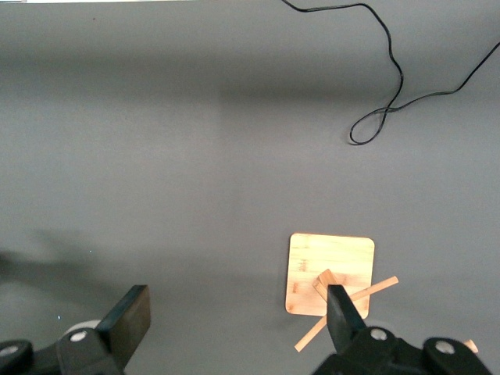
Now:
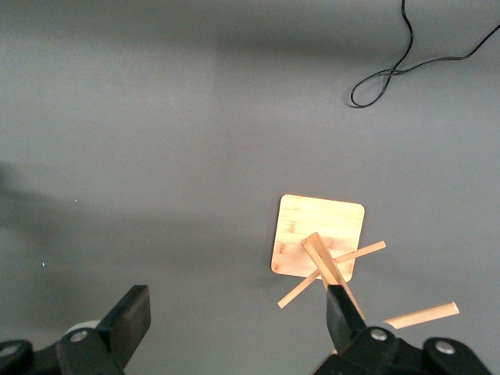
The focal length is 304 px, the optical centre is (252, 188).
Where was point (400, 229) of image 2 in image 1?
[413, 261]
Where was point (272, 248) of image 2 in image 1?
[285, 287]
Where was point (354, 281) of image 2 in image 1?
[371, 318]
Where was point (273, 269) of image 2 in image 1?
[287, 310]
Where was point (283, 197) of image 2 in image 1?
[292, 236]
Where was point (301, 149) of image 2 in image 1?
[306, 188]
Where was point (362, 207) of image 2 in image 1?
[371, 241]
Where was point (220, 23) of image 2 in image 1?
[222, 77]
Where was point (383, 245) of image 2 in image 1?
[396, 280]
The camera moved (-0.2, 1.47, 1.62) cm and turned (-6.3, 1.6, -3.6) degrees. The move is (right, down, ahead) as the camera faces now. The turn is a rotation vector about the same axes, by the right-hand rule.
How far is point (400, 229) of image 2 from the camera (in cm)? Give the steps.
In image 1: (413, 261)
Lens distortion: small
With the camera's turn undone = (413, 261) rotated by (6.3, -1.6, 3.6) degrees = (395, 235)
Parallax in y = 235 - 229 = 6 px, too small to triangulate
Depth by eye ≈ 59.0 cm
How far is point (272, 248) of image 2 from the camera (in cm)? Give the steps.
In image 1: (285, 287)
Lens distortion: small
With the camera's turn undone = (285, 287) rotated by (6.3, -1.6, 3.6) degrees = (271, 253)
Parallax in y = 253 - 248 = 5 px, too small to triangulate
Depth by eye ≈ 60.6 cm
